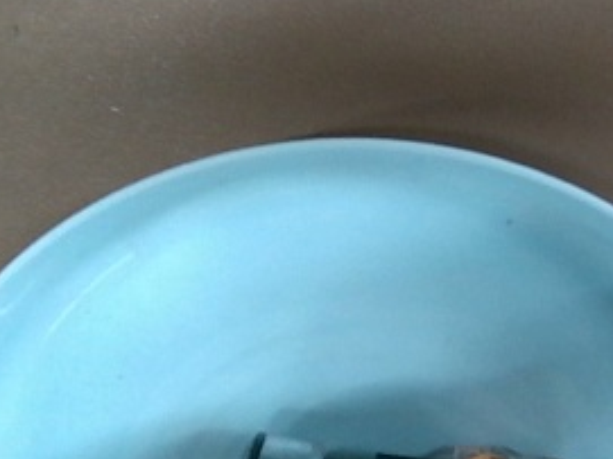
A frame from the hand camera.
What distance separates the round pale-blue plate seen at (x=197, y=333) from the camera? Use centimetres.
18cm.
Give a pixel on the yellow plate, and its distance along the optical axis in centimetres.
Not in this picture.
